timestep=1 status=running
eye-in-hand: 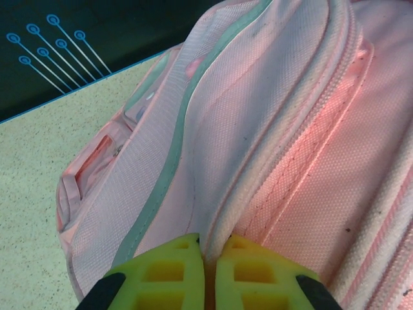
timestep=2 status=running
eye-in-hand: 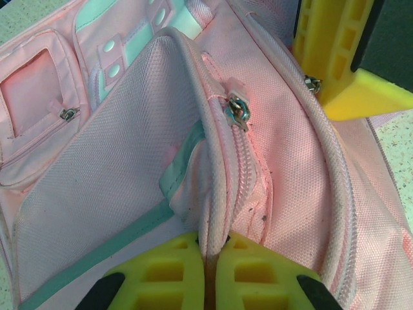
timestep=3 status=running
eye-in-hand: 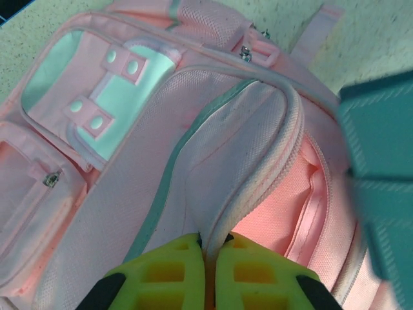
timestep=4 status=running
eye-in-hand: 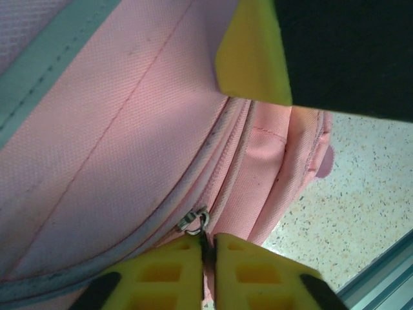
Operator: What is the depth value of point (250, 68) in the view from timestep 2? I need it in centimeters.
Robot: The camera is separated from point (250, 68) in the view from timestep 2 by 11.9 cm.
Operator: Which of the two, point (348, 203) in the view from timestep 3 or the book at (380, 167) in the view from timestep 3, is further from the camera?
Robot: Out of point (348, 203) in the view from timestep 3 and the book at (380, 167) in the view from timestep 3, the one further from the camera is point (348, 203) in the view from timestep 3.
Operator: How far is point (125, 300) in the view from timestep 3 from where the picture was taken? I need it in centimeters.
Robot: Point (125, 300) in the view from timestep 3 is at a depth of 5.4 cm.
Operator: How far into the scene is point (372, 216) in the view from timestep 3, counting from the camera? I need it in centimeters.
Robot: Measured from the camera, point (372, 216) in the view from timestep 3 is 11.5 cm away.
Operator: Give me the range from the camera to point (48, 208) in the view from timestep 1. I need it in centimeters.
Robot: Relative to the camera, point (48, 208) in the view from timestep 1 sits at a depth of 41.2 cm.
